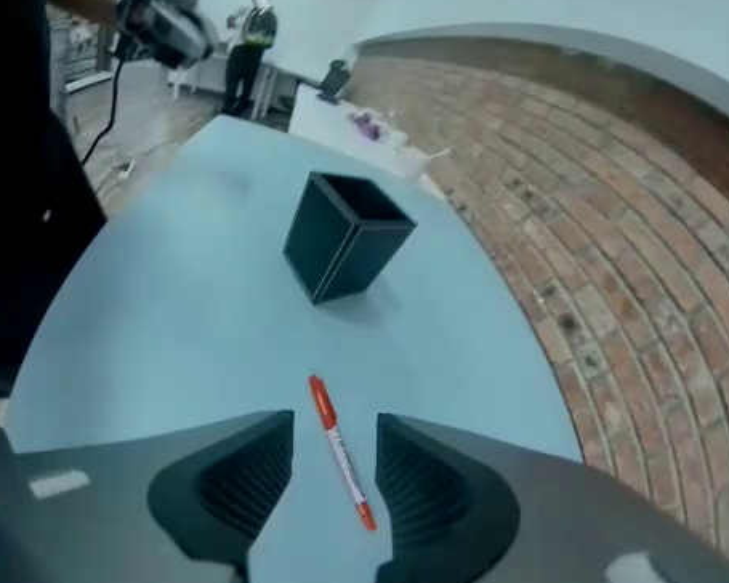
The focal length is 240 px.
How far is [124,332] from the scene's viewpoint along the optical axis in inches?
5.40

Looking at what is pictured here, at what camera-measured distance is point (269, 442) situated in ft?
0.27

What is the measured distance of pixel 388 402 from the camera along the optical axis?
0.737 feet

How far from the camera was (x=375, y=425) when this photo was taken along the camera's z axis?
20.3 cm

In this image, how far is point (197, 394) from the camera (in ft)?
0.48

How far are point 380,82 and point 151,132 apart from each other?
81.48 inches

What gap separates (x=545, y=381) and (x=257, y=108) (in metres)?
3.54

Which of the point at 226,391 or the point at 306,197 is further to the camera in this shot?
the point at 306,197

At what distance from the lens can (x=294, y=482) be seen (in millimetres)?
142

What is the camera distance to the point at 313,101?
3.742 feet

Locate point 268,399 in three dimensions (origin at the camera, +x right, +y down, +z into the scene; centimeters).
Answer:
(-7.5, 8.6, 17.1)

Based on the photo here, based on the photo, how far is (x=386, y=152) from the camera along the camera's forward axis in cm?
93.5

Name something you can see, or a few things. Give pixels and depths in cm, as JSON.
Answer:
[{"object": "marker", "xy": [326, 410], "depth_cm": 18.6}, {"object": "pen holder", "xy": [348, 236], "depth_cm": 19.6}]

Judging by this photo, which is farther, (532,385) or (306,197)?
(532,385)

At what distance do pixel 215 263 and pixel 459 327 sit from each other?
13.62 inches

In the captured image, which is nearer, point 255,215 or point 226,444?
point 226,444

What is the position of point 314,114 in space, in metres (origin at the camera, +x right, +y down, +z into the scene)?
(-0.198, -0.786, 0.917)

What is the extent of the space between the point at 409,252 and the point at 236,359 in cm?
34.8
